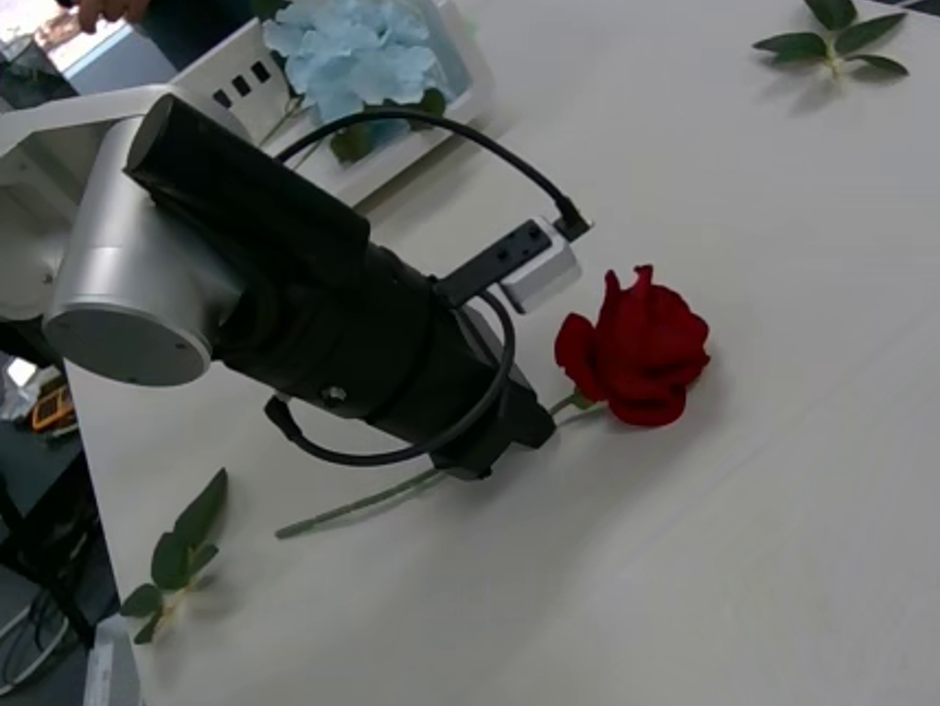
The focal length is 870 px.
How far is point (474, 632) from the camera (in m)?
0.474
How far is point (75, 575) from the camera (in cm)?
190.7
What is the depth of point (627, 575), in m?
0.455
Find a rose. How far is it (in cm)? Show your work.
Position in the image: (645, 354)
Endpoints: (591, 402), (682, 301)
Apparent size = √((682 - 591)² + (402 - 301)²) = 136 px
True size ≈ 7.9 cm
Distance from the camera = focal length × true size / apparent size = 870 × 7.9 / 136 = 50.5 cm
